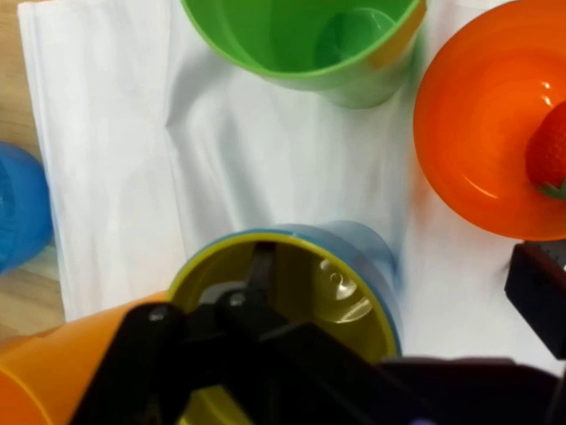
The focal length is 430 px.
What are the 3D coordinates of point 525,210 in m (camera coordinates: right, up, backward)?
(0.137, 0.001, -0.234)

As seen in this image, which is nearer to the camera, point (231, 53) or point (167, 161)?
point (231, 53)

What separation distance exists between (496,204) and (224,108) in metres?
0.187

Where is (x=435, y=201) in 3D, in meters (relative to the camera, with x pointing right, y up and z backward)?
(0.096, 0.007, -0.266)

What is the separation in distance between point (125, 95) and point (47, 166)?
8.5 centimetres

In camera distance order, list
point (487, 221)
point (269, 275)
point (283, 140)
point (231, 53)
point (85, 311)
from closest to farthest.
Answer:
point (269, 275) → point (231, 53) → point (487, 221) → point (283, 140) → point (85, 311)

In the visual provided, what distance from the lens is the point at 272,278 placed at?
0.437ft

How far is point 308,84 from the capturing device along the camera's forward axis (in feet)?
0.487

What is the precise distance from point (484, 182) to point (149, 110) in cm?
23.5

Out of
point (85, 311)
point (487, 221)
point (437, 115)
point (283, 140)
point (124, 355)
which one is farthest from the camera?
point (85, 311)

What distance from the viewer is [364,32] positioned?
27.0 centimetres

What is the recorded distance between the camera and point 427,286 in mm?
272

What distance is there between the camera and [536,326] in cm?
13.5

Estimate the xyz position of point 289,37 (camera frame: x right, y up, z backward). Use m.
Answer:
(0.004, 0.100, -0.247)

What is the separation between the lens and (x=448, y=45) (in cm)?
22.1

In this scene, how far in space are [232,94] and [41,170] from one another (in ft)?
0.544

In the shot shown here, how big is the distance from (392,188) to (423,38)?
93 mm

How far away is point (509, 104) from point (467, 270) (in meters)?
0.104

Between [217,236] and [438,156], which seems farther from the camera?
[217,236]

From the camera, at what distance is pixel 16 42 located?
0.356 meters

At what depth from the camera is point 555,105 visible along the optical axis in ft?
0.781

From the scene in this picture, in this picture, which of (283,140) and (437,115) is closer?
(437,115)

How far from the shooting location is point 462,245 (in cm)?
26.3
